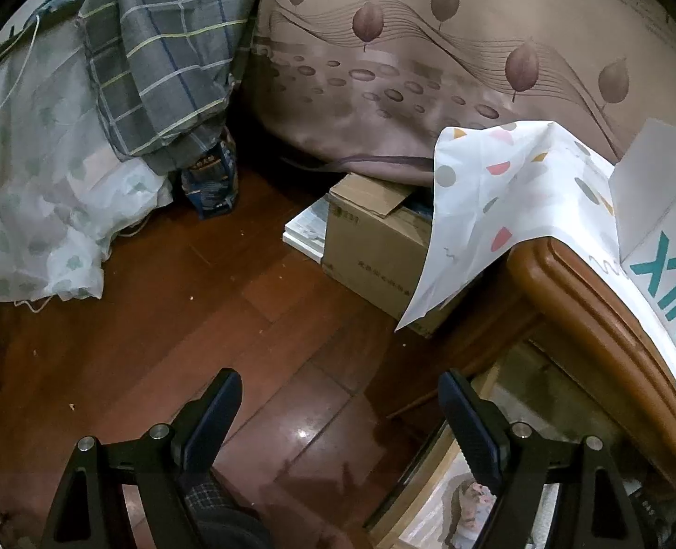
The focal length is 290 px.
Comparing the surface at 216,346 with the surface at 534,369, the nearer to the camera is the surface at 534,369.
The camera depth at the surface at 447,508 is 8.3 in.
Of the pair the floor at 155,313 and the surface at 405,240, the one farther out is the floor at 155,313.
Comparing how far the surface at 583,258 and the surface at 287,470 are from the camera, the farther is the surface at 287,470.
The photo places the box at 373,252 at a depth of 21.2 in.
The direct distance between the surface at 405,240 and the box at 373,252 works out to 3.3 in.
